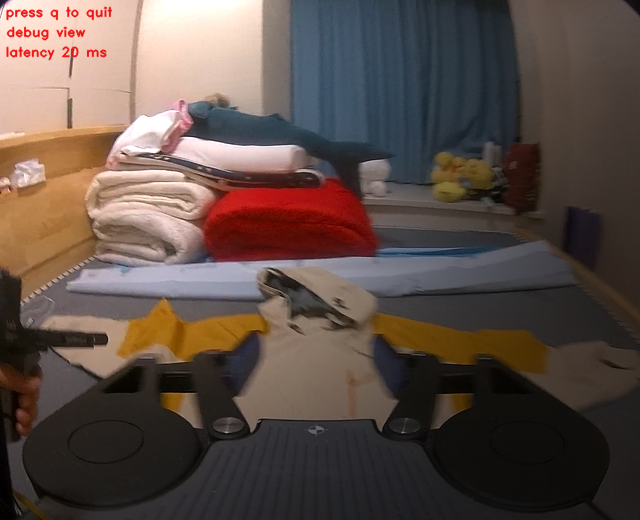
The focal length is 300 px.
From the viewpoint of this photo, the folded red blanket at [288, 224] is 91 cm away.
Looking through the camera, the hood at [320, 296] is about 70 cm away.
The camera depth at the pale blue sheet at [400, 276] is 85 cm.
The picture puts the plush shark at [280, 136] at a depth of 103 cm.
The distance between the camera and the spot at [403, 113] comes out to 178 cm.
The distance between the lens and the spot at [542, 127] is 108 cm.
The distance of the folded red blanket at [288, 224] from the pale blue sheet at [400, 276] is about 37 cm.
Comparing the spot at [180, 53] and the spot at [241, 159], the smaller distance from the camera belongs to the spot at [241, 159].
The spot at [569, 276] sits 77 cm from the camera.
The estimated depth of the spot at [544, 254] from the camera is 86 cm.
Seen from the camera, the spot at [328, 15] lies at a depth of 156 cm.
